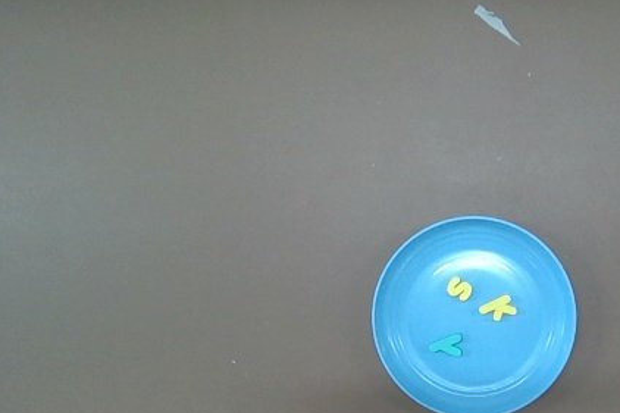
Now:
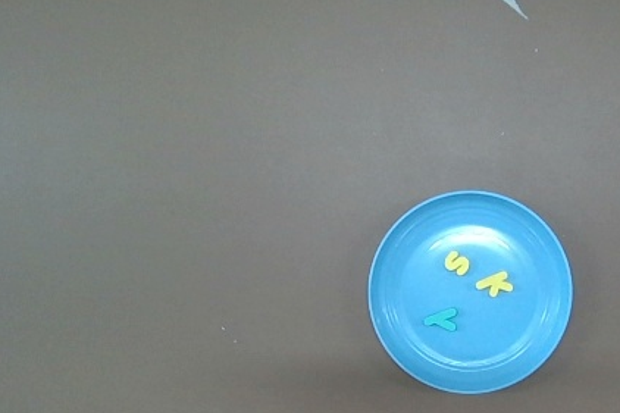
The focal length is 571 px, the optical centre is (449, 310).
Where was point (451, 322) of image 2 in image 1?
[457, 348]
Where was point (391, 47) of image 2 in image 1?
[386, 80]
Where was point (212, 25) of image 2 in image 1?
[214, 70]
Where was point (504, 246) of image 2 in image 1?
[506, 269]
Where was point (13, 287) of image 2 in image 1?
[36, 329]
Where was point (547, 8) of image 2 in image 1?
[538, 32]
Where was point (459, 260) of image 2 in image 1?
[461, 286]
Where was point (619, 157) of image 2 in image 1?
[618, 175]
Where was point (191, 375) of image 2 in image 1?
[204, 409]
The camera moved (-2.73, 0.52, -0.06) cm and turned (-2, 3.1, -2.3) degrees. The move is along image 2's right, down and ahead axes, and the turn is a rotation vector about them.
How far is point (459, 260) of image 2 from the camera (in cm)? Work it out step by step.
In image 1: (461, 286)
Lens distortion: small
With the camera's turn undone = (461, 286) rotated by (2, -3.1, 2.3) degrees = (431, 266)
Disparity in x = 431 - 459 = -28 px
Pixels from centre = 431 - 449 = -18 px
Depth = (focal length × move right - pixels from centre × move ahead) / disparity = (571 × (-2.73) - (-18) × (-0.06)) / (-28) = (-1558.83 - 1.08) / (-28) = -1559.91 / (-28) = 55.7 cm
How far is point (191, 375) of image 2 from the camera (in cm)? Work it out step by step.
In image 1: (204, 409)
Lens distortion: small
With the camera's turn undone = (204, 409) rotated by (2, -3.1, 2.3) degrees = (164, 380)
Disparity in x = 164 - 191 = -27 px
Pixels from centre = 164 - 449 = -285 px
Depth = (focal length × move right - pixels from centre × move ahead) / disparity = (571 × (-2.73) - (-285) × (-0.06)) / (-27) = (-1558.83 - 17.1) / (-27) = -1575.93 / (-27) = 58.4 cm
